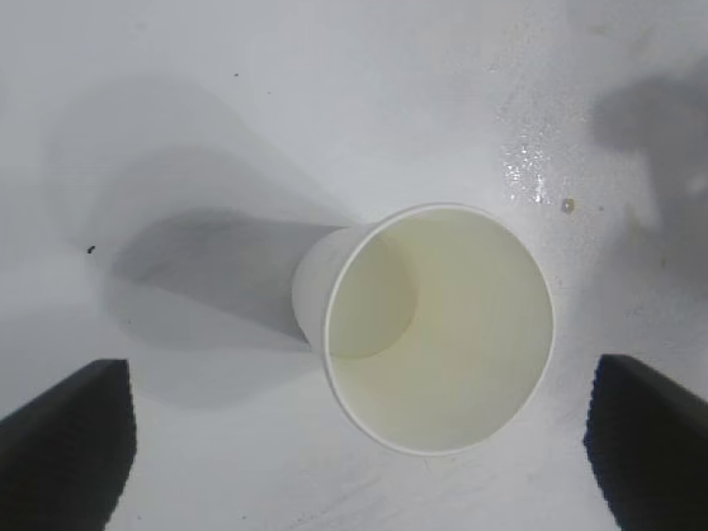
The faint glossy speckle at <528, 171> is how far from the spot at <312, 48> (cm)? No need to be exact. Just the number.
10
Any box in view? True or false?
False
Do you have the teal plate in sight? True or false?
False
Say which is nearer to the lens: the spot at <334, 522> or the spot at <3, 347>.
spot at <3, 347>
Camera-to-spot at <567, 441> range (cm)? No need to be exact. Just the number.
29
